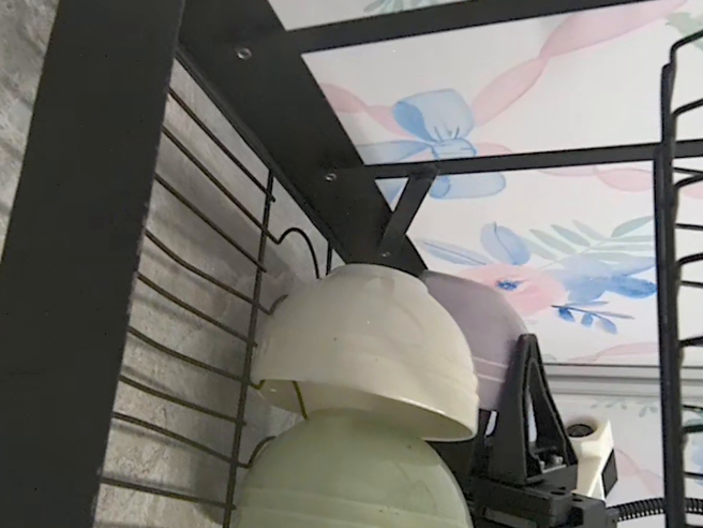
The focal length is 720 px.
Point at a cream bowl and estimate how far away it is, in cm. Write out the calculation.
Pixel: (364, 350)
Opposite edges: (263, 324), (476, 368)
Apparent size = √((476 − 263)² + (368 − 324)²) = 217 px
True size ≈ 9.7 cm
Depth = focal length × true size / apparent size = 720 × 9.7 / 217 = 32.2 cm
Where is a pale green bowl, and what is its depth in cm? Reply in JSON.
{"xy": [349, 503], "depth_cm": 28.7}
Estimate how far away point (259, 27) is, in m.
0.259
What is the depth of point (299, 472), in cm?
30.2
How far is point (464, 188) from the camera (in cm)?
58.4
